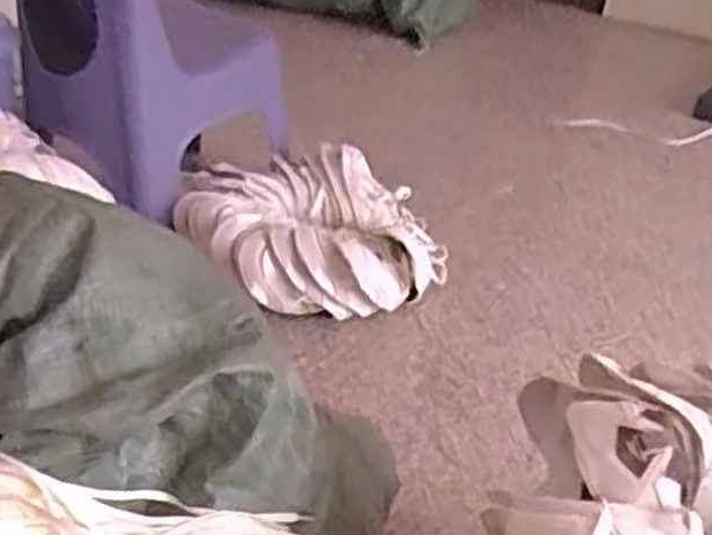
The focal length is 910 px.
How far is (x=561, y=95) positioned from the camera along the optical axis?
198.1cm

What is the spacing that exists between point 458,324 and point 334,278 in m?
0.20

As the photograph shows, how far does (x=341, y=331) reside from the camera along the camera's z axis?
4.487 ft

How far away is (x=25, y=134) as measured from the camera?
1.20 metres

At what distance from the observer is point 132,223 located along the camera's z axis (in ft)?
2.72

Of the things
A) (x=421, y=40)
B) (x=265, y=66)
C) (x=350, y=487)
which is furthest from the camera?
(x=421, y=40)

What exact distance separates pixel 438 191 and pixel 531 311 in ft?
1.20

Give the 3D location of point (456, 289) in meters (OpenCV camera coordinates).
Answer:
(0.156, 0.038, 1.465)

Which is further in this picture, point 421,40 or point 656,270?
point 421,40

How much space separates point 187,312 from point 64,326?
110 millimetres

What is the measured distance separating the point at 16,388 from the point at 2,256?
12.4 centimetres

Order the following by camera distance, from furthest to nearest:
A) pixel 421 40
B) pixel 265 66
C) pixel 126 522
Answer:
pixel 421 40, pixel 265 66, pixel 126 522

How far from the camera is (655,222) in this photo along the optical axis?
63.59 inches

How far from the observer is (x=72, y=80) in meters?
1.36

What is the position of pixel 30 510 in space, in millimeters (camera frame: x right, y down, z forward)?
(-267, 197, 708)

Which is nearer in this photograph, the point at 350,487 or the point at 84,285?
the point at 84,285

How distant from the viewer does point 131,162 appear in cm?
149.6

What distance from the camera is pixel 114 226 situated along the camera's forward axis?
812 mm

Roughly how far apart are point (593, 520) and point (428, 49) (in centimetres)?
150.8

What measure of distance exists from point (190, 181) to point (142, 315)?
25.69 inches

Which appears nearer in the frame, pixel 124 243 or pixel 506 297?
pixel 124 243

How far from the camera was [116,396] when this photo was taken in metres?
0.75

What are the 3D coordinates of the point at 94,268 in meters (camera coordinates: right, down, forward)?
(-0.229, 0.000, 0.786)
